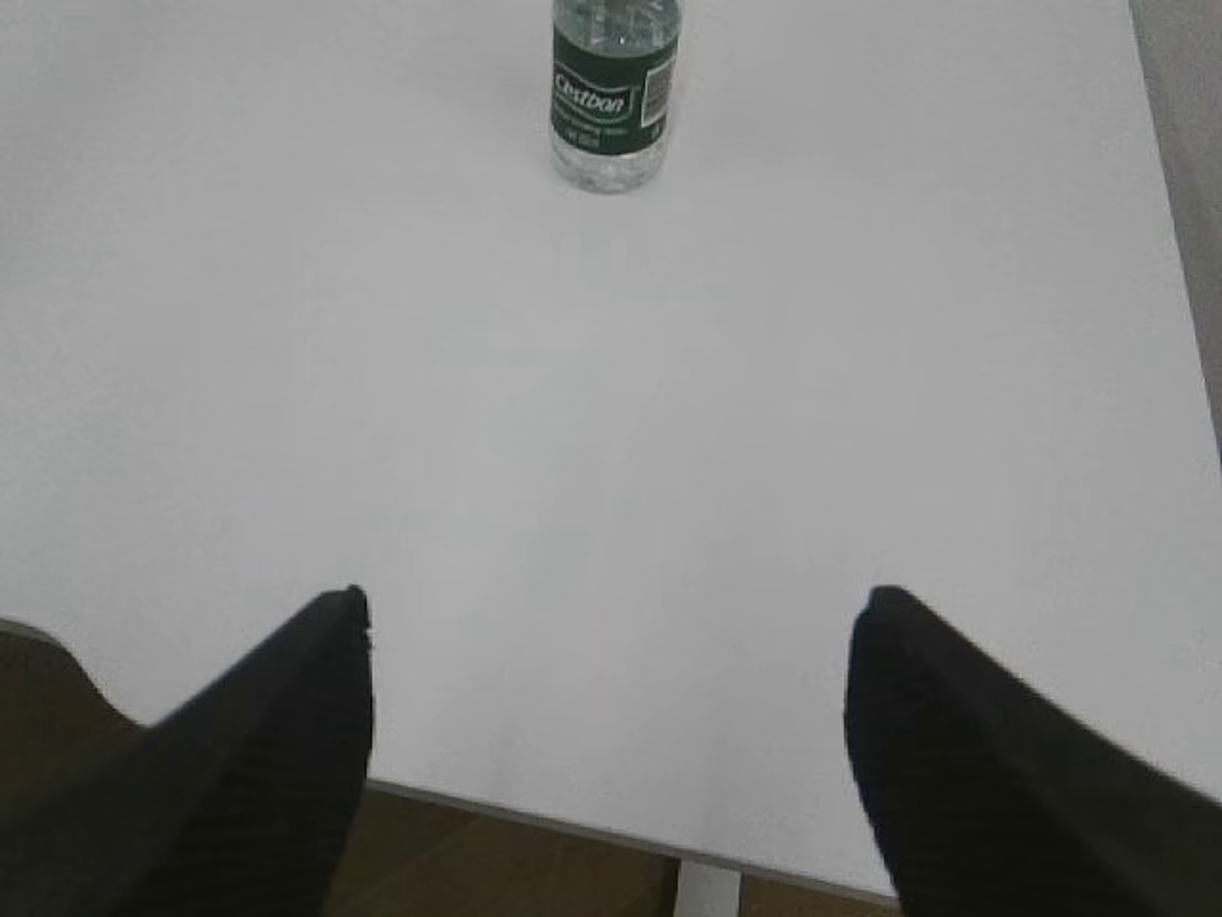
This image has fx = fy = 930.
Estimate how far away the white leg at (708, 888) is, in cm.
97.6
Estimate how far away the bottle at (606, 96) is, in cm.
43.4
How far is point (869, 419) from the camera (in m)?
0.412
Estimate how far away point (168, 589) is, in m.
0.348
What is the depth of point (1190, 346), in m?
0.448
